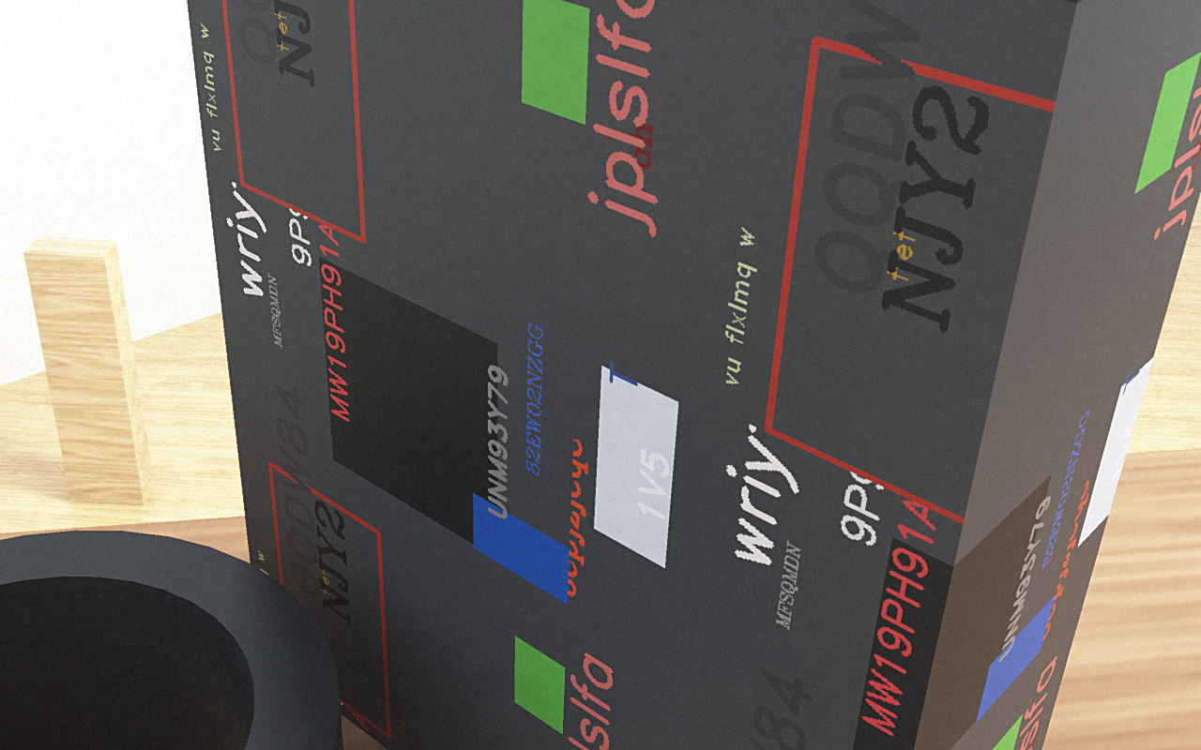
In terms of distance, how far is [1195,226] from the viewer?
4.105m

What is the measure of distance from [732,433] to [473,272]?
50 mm

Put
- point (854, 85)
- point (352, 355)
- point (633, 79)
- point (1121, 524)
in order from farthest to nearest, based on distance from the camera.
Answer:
point (1121, 524), point (352, 355), point (633, 79), point (854, 85)

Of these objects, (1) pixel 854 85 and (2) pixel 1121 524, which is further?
(2) pixel 1121 524

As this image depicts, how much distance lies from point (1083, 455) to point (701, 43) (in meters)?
0.082

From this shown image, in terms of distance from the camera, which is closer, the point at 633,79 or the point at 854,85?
the point at 854,85

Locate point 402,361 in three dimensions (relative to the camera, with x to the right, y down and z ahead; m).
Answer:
(-0.033, -0.002, 0.232)

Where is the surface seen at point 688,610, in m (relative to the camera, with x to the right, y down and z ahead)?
(0.013, 0.035, 0.208)

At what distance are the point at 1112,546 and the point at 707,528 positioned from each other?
0.198 metres

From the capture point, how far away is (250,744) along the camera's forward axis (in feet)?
0.734

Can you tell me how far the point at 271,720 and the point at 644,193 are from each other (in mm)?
110

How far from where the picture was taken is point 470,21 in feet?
0.628

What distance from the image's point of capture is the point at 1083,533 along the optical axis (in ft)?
0.707

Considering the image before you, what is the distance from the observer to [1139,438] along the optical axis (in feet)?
10.186

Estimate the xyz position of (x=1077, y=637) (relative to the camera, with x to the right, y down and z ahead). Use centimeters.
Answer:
(11.1, 6.1, 32.6)

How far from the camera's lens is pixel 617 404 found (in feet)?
0.659

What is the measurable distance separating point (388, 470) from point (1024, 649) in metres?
0.110

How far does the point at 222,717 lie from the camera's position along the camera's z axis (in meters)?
0.263

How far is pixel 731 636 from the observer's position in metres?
0.203

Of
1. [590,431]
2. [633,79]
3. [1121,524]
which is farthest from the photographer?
[1121,524]

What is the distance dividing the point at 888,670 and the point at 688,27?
0.287 ft

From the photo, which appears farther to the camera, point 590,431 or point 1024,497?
point 590,431

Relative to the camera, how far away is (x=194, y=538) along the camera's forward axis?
34.4 cm
